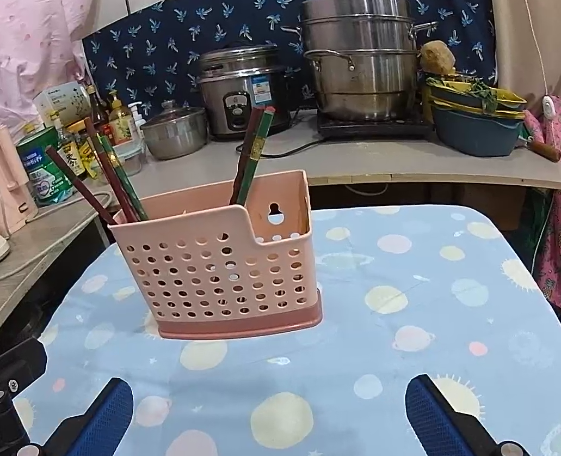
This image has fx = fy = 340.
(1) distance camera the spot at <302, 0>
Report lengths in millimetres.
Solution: About 911 millimetres.
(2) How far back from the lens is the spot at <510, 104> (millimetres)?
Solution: I'd say 555 millimetres.
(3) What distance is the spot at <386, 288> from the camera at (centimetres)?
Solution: The spot at <386, 288> sits about 36.5 centimetres away.
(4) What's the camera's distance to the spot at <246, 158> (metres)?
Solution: Close to 0.255 metres.
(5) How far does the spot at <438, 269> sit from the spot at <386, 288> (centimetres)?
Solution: About 7.7 centimetres apart.
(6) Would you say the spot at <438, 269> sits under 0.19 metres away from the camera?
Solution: no
